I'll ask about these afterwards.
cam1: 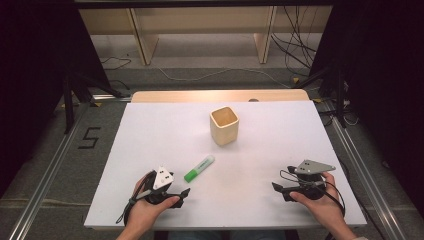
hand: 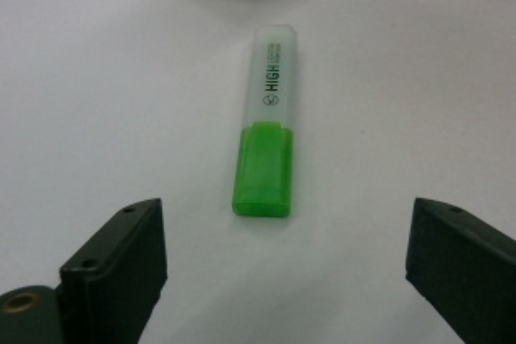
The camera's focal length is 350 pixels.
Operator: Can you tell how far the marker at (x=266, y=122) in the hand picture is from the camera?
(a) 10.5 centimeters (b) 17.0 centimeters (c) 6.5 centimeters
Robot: b
